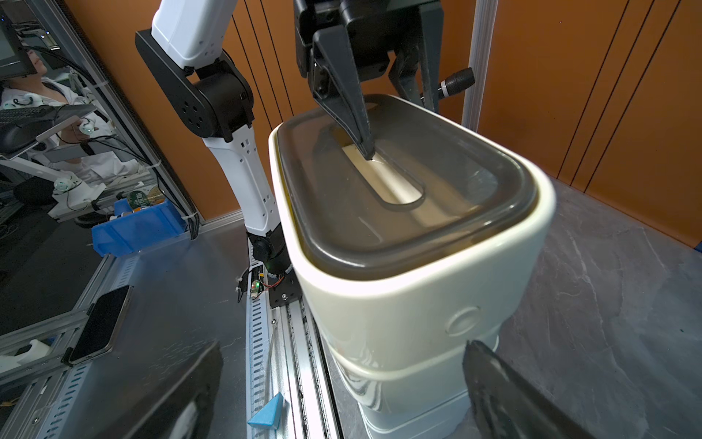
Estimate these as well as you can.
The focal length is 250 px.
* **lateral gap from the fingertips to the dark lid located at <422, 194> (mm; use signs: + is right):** 38
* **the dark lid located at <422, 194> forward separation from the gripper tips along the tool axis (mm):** 49
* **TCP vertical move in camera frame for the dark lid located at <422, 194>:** up
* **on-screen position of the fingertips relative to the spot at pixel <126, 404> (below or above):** above
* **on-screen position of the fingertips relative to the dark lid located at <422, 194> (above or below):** below
